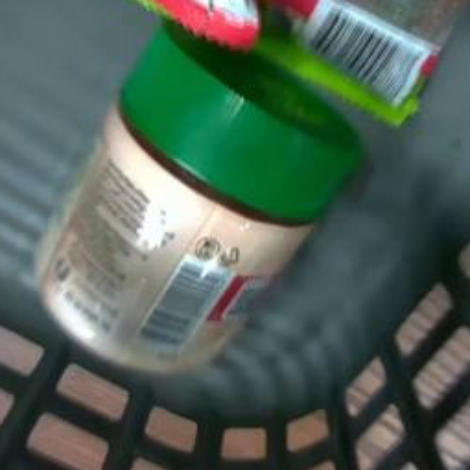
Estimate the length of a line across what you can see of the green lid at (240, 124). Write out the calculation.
True size ≈ 6.0 cm
Edges: (140, 60), (338, 186)
Apparent size = √((338 - 140)² + (186 - 60)²) = 235 px
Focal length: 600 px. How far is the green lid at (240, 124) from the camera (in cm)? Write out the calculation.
Distance from the camera = focal length · true size / apparent size = 600 · 6.0 / 235 = 15.3 cm
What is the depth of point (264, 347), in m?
0.234
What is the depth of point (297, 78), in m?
0.184
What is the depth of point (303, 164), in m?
0.148
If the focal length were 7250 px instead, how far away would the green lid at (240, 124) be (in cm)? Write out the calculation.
Distance from the camera = focal length · true size / apparent size = 7250 · 6.0 / 235 = 185.1 cm
